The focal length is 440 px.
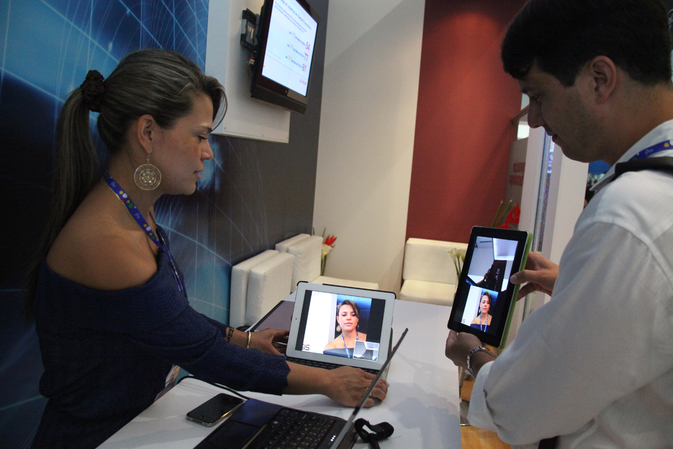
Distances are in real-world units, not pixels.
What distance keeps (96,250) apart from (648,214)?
1018 millimetres

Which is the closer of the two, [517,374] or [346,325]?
[517,374]

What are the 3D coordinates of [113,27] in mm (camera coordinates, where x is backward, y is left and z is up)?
(-1546, 785, 691)

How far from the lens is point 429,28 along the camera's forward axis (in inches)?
169

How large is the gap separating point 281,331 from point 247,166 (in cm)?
157

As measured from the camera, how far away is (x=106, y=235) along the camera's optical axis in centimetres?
98

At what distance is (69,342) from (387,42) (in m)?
4.09

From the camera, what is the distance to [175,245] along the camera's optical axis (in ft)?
6.86

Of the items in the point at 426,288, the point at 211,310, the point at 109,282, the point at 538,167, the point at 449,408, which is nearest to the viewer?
the point at 109,282

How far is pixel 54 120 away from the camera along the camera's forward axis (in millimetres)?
1325

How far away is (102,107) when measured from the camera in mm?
1109

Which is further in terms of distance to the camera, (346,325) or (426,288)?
(426,288)

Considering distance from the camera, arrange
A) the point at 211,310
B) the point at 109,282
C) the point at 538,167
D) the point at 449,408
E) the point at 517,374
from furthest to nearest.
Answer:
the point at 538,167 > the point at 211,310 > the point at 449,408 > the point at 109,282 > the point at 517,374

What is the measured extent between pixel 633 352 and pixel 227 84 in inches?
79.7

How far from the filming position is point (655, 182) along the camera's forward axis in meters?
0.64

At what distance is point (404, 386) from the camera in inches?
49.9

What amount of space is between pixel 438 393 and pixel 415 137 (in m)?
3.46

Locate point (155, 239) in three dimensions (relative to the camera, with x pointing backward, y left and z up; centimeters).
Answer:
(-117, 48, -4)

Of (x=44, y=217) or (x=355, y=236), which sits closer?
(x=44, y=217)

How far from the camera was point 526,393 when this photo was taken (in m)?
0.75

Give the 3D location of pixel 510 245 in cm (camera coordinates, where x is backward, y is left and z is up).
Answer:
(-124, -49, -6)

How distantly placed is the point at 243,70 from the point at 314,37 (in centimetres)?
97

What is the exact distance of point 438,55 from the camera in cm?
431
